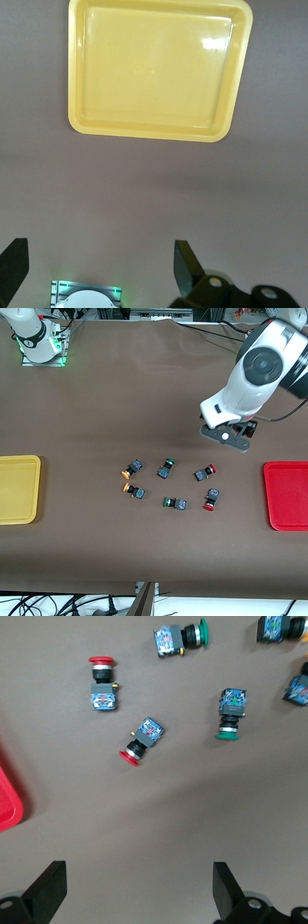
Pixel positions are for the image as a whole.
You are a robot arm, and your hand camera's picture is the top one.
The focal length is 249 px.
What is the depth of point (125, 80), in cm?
50.8
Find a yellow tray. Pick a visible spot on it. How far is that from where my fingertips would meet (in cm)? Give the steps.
Where the fingertips would meet: at (103, 245), depth ≈ 16.4 cm
Yellow tray: at (147, 131), depth ≈ 51.6 cm
Ahead = object depth - fingertip depth = 51.6 - 16.4 = 35.2 cm
Right of the fingertips ≈ 6.8 cm
Down from the fingertips ≈ -10.9 cm
Distance = sqrt(ahead^2 + right^2 + down^2) = sqrt(35.2^2 + 6.8^2 + (-10.9)^2) = 37.5 cm
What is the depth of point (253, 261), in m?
0.653
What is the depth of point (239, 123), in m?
0.533
